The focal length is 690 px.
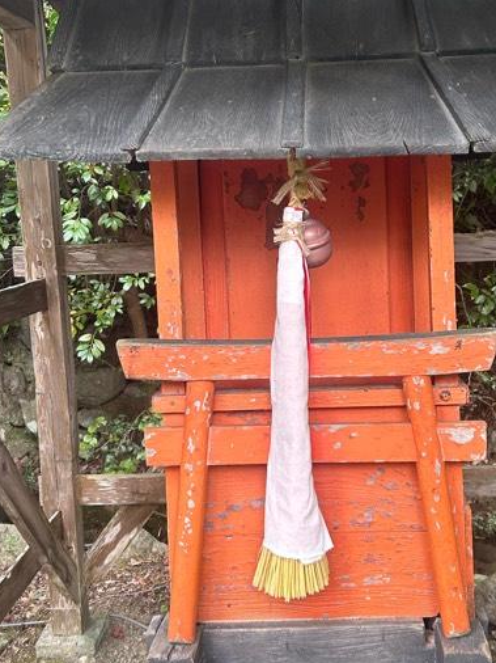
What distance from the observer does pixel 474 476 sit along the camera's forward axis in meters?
3.13

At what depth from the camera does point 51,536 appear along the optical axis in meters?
3.16

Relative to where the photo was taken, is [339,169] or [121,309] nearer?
[339,169]

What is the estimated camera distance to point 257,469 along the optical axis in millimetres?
2204

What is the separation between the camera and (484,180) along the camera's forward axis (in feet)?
13.6

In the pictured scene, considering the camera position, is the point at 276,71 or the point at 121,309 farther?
the point at 121,309

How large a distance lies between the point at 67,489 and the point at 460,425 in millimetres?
2041

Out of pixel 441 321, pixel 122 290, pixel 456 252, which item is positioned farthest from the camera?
pixel 122 290

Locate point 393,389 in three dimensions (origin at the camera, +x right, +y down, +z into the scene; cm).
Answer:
(45, 18, 209)

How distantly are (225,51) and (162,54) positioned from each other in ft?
0.66

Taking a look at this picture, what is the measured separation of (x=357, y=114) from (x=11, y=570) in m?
2.25

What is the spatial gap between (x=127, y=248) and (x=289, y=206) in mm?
1347

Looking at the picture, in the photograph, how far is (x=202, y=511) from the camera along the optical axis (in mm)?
2154

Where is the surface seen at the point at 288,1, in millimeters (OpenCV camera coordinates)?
(135, -1093, 2238)

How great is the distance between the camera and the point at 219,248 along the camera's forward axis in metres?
2.38

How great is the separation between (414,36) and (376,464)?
137cm

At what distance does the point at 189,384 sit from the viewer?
2.11m

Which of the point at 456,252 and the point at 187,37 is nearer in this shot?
the point at 187,37

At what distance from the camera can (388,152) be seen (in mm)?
1725

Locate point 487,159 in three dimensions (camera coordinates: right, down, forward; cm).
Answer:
(148, -106, 410)

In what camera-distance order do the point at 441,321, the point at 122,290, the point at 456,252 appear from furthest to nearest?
the point at 122,290 → the point at 456,252 → the point at 441,321

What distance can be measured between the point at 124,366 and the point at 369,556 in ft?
3.23

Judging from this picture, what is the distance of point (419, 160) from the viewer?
2.07 metres
